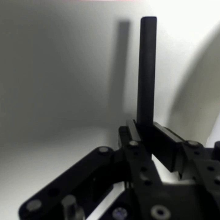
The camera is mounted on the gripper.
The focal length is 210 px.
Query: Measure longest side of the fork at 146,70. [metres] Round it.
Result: 0.07 m
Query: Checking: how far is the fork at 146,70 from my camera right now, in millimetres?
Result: 144 mm
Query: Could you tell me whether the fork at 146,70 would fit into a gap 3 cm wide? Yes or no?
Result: yes
